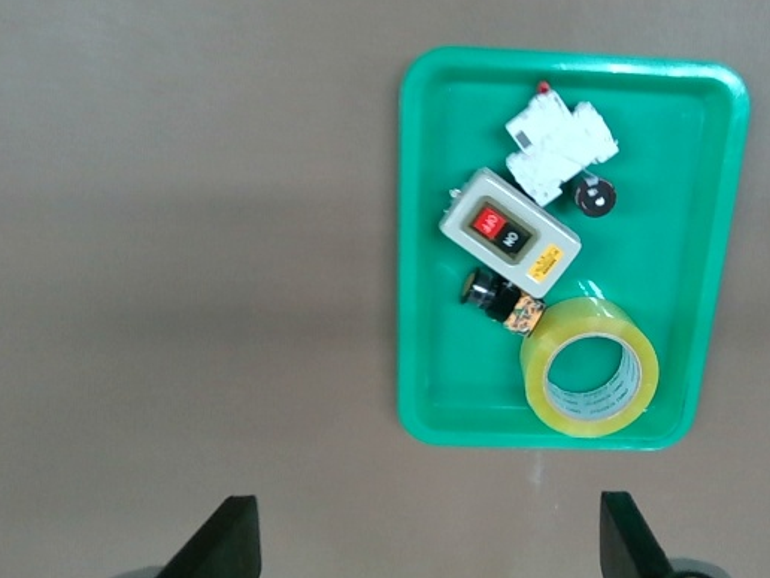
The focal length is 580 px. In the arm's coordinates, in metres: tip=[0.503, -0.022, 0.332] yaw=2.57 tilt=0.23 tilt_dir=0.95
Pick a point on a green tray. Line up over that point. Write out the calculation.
Green tray: pixel (678, 114)
Where the gripper would land: (458, 247)
Gap right in the picture ≈ 0.175 m
Gap up in the picture ≈ 0.092 m
Picture right, in the arm's axes = (cos(yaw), sin(yaw)) = (cos(2.57), sin(2.57)) = (-0.841, 0.541)
Picture up, in the arm's axes = (-sin(yaw), cos(yaw)) = (-0.541, -0.841)
Move = gap right · picture right + gap up · picture up = 0.175 · (-0.841, 0.541) + 0.092 · (-0.541, -0.841) = (-0.197, 0.017) m
Goal = tip + move = (0.503, -0.022) + (-0.197, 0.017) = (0.306, -0.005) m
Length of the move = √((-0.197)² + 0.017²) = 0.198 m
Lined up before the move (within 0.02 m)? 0.198 ≥ 0.02, so no
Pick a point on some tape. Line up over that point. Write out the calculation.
Tape: pixel (599, 412)
Where the gripper would land: (458, 247)
Gap right in the picture ≈ 0.118 m
Gap up in the picture ≈ -0.154 m
Picture right, in the arm's axes = (cos(yaw), sin(yaw)) = (cos(2.57), sin(2.57)) = (-0.841, 0.541)
Picture up, in the arm's axes = (-sin(yaw), cos(yaw)) = (-0.541, -0.841)
Move = gap right · picture right + gap up · picture up = 0.118 · (-0.841, 0.541) + (-0.154) · (-0.541, -0.841) = (-0.016, 0.193) m
Goal = tip + move = (0.503, -0.022) + (-0.016, 0.193) = (0.487, 0.171) m
Length of the move = √((-0.016)² + 0.193²) = 0.194 m
Lined up before the move (within 0.02 m)? 0.194 ≥ 0.02, so no
